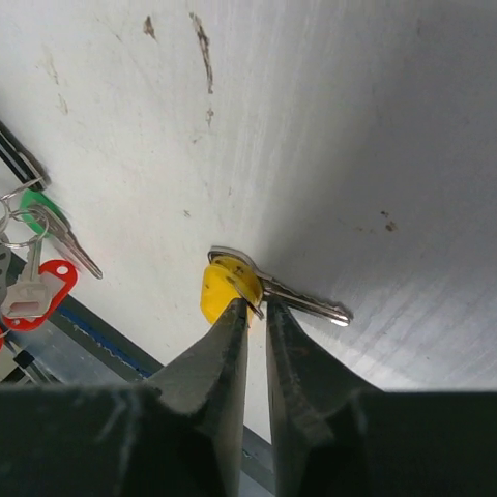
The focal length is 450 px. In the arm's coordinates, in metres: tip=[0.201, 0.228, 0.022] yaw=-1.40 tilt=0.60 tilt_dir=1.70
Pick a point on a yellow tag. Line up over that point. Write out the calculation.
Yellow tag: at (231, 282)
Spot straight below the gripper: (265, 294)
Gap right in the image ≈ -0.010 m
Gap up in the image ≈ 0.007 m
Image right, in the arm's axes = (cos(yaw), sin(yaw)) = (cos(-1.40), sin(-1.40)) = (0.170, -0.985)
Image up, in the arm's axes = (-sin(yaw), cos(yaw)) = (0.985, 0.170)
Move = gap right * image right + gap up * image up = -0.010 * (0.170, -0.985) + 0.007 * (0.985, 0.170) = (0.005, 0.011) m
Goal = tip + move = (0.201, 0.228) + (0.005, 0.011) = (0.206, 0.239) m
Distance to move = sqrt(0.005^2 + 0.011^2) = 0.012 m
Lined up before the move (within 0.02 m)? 0.012 < 0.02, so yes
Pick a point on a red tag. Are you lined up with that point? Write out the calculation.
Red tag: at (57, 271)
Spot straight below the gripper: (265, 294)
Gap right in the image ≈ -0.135 m
Gap up in the image ≈ -0.072 m (measured in the arm's xy plane; from this camera angle, the point appears above the landing spot)
Image right, in the arm's axes = (cos(yaw), sin(yaw)) = (cos(-1.40), sin(-1.40)) = (0.170, -0.985)
Image up, in the arm's axes = (-sin(yaw), cos(yaw)) = (0.985, 0.170)
Move = gap right * image right + gap up * image up = -0.135 * (0.170, -0.985) + (-0.072) * (0.985, 0.170) = (-0.094, 0.121) m
Goal = tip + move = (0.201, 0.228) + (-0.094, 0.121) = (0.107, 0.349) m
Distance to move = sqrt((-0.094)^2 + 0.121^2) = 0.153 m
Lined up (within 0.02 m)? 0.153 >= 0.02, so no
